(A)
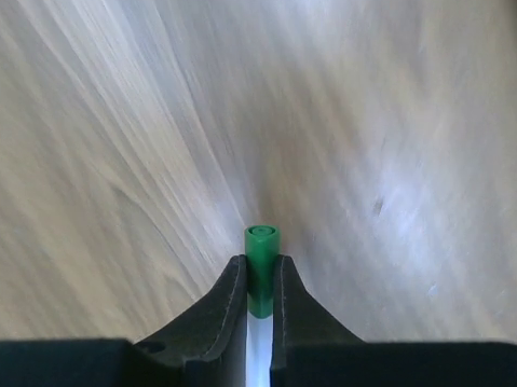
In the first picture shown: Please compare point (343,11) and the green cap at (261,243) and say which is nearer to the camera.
green cap at (261,243)

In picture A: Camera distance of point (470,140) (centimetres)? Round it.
16

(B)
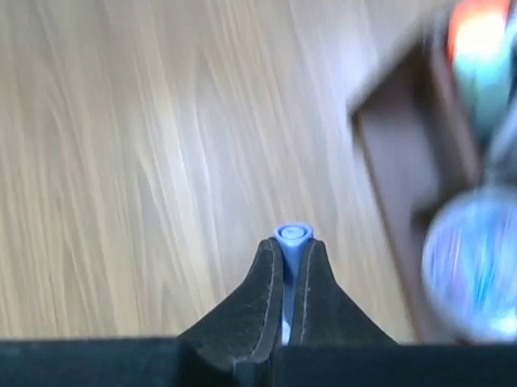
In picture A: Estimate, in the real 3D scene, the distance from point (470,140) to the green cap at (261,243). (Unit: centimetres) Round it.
9

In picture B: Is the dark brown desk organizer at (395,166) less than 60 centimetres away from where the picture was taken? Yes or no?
yes

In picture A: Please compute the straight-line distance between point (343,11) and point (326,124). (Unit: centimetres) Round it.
4

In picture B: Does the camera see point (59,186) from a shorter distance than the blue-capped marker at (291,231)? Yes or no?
no

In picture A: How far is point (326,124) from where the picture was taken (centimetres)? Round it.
17

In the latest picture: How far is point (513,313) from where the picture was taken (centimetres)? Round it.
19

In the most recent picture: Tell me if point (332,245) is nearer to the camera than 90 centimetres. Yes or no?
yes

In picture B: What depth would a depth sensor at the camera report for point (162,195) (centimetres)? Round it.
39

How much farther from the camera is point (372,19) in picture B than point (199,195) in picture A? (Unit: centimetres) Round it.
19

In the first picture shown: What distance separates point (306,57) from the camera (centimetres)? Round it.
16

